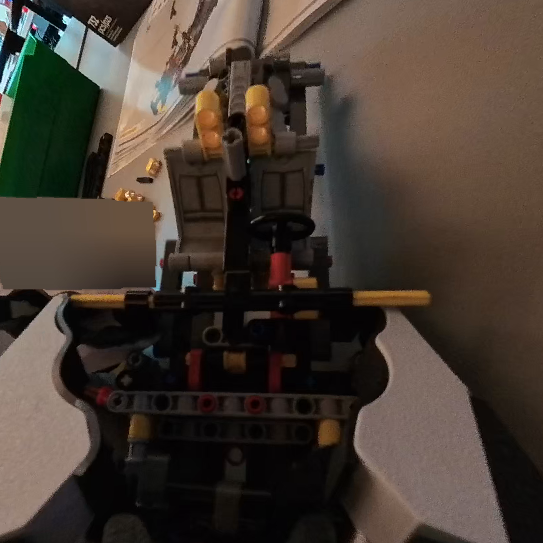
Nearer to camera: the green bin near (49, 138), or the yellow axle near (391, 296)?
the yellow axle

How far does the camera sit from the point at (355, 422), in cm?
about 7.6cm

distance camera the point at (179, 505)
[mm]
about 94mm

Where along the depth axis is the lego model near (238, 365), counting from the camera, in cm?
about 11.3cm

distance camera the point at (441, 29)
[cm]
about 17.6cm

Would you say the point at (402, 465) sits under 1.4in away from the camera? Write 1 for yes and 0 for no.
0

